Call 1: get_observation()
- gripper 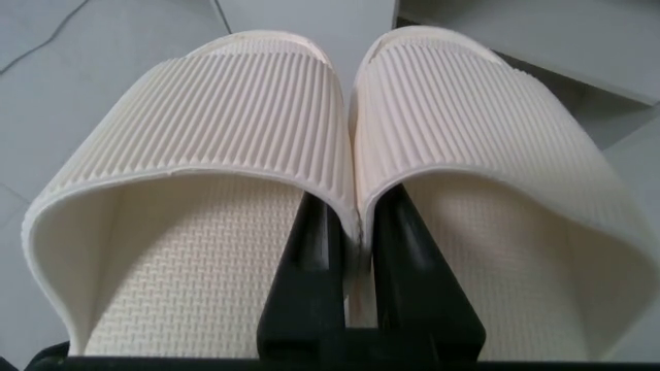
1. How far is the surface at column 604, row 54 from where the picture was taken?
375 mm
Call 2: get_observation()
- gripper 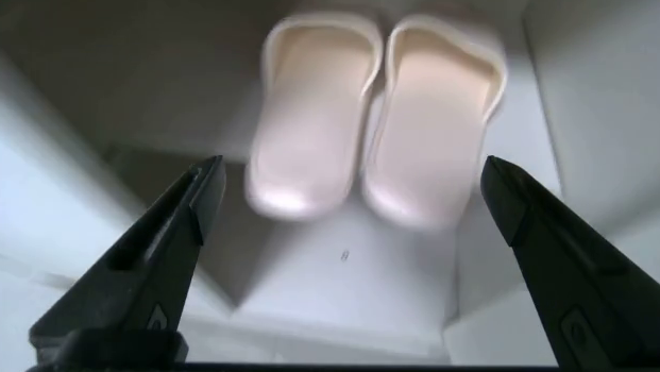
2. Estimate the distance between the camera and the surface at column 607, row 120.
208 mm
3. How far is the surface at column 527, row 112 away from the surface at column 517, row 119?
12 mm
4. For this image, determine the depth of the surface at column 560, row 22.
269 mm
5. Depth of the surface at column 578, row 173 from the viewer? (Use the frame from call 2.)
228 mm
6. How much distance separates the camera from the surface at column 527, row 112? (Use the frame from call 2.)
277 mm
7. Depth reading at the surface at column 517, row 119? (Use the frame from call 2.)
274 mm
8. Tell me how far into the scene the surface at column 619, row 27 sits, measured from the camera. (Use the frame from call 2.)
207 mm
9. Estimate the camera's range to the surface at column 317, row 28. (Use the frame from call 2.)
273 mm
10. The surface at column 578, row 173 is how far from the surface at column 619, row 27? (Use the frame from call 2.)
91 mm
